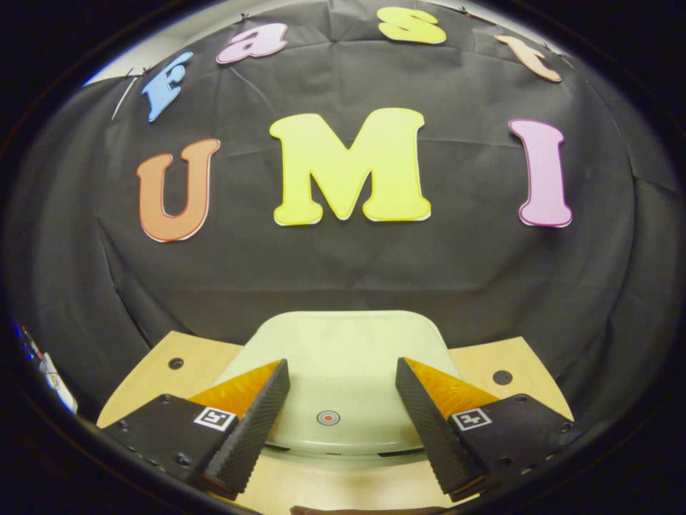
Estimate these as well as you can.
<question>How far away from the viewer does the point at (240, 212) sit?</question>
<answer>Approx. 49.6 centimetres.</answer>
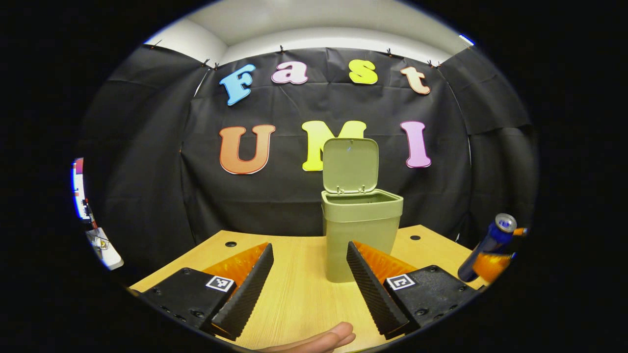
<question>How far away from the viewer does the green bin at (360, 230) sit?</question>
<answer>Approx. 33.9 centimetres.</answer>
